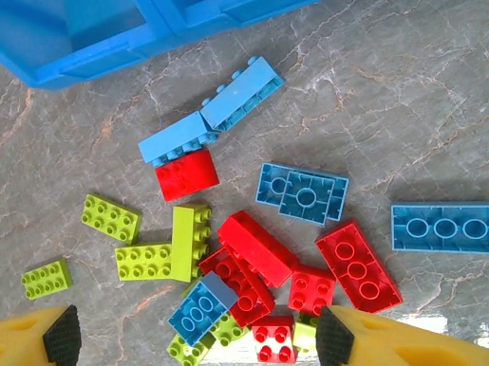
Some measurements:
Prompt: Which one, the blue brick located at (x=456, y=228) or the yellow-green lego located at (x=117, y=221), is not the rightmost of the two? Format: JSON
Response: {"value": "the yellow-green lego"}

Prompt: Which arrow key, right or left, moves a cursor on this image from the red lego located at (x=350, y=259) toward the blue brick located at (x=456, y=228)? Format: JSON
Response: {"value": "right"}

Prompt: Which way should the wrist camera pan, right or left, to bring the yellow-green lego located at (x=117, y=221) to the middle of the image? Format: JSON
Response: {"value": "left"}

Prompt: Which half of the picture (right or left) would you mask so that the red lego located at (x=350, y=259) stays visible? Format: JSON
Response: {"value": "left"}

